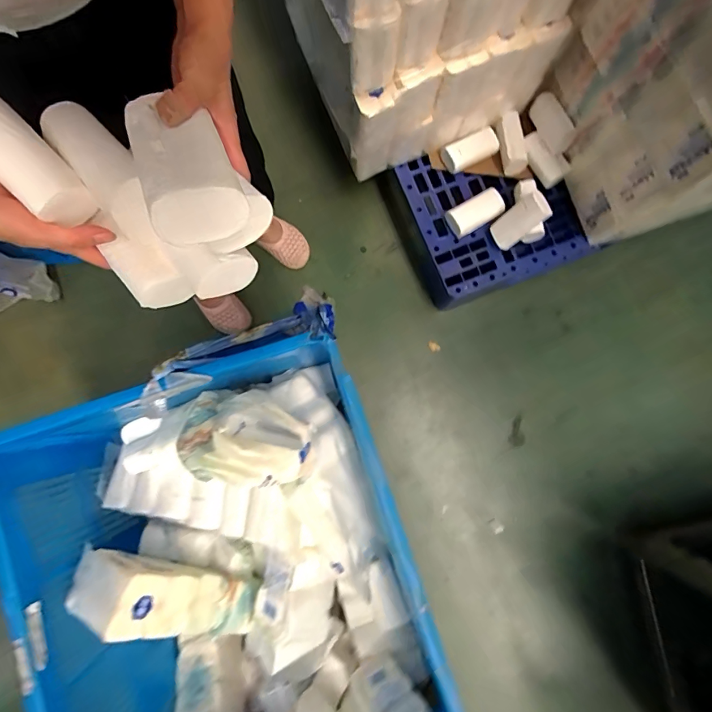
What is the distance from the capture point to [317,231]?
3.693ft

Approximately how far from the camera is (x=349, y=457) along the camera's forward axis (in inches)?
30.36

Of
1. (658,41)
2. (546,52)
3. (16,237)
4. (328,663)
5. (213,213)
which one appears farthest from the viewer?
(328,663)

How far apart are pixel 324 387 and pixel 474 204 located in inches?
21.37

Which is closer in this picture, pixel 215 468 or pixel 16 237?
pixel 16 237

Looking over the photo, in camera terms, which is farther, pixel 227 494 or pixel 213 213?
pixel 227 494

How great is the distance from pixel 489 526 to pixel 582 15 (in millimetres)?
1079

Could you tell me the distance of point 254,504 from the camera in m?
0.705

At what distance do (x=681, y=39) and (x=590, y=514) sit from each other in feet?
3.441

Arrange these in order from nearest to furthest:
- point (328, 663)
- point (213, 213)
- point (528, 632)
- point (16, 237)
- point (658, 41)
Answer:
1. point (213, 213)
2. point (16, 237)
3. point (658, 41)
4. point (328, 663)
5. point (528, 632)

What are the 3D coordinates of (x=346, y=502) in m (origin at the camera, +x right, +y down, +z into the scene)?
(-0.017, 0.264, 0.738)

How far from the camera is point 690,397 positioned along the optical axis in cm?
114.6

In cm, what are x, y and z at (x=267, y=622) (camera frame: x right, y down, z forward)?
(-16.1, 48.7, 74.9)

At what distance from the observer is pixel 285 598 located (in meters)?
0.740

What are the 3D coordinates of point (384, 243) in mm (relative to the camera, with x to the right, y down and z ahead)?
(77, -310, 1131)

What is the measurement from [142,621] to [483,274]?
936 mm

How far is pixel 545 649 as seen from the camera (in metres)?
1.021

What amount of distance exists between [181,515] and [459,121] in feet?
3.250

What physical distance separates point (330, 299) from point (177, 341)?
0.449 m

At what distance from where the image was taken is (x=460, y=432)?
1102 mm

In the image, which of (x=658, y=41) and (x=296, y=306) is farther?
(x=296, y=306)

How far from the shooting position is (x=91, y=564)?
65.4cm

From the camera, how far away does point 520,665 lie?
1020mm
